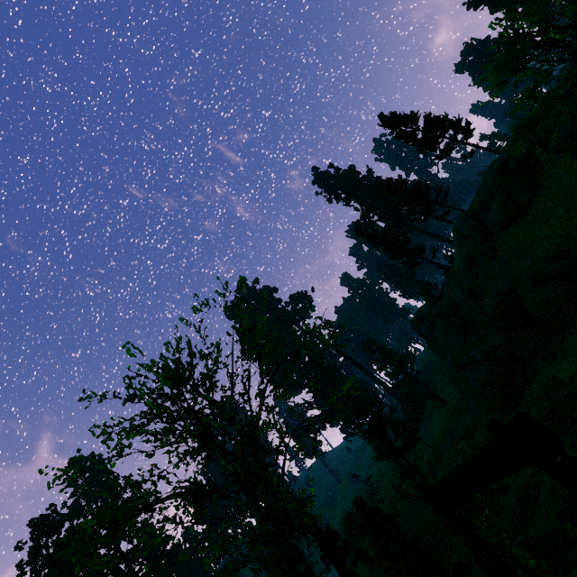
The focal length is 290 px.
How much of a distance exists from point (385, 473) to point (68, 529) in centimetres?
6428

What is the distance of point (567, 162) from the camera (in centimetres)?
2297

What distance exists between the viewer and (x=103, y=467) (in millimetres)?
10430

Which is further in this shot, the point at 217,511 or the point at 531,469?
the point at 531,469

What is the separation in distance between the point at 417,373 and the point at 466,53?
82179mm

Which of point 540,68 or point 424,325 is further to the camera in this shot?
point 424,325

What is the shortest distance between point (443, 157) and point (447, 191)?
694 cm

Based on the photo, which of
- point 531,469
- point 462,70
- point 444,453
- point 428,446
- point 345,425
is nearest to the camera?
point 531,469

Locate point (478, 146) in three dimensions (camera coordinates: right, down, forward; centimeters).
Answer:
(2216, -1658, 3369)

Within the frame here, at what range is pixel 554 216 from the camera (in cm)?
2391

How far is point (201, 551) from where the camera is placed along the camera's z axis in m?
12.0

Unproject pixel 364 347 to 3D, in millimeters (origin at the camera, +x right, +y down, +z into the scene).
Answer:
(16595, 12863, 62844)

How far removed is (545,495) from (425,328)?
3097cm

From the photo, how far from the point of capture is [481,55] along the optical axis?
72500mm

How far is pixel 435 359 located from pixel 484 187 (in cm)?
4502

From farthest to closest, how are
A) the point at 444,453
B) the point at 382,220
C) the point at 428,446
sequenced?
the point at 382,220
the point at 428,446
the point at 444,453

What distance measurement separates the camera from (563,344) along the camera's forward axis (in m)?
18.7

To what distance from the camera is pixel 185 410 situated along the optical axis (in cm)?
1244

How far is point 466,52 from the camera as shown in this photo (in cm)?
7425

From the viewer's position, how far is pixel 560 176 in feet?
77.0

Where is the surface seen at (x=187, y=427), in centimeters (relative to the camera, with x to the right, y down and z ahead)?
(-315, 433, 897)

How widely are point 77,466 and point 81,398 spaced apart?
3122 millimetres

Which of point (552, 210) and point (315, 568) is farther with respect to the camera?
point (552, 210)
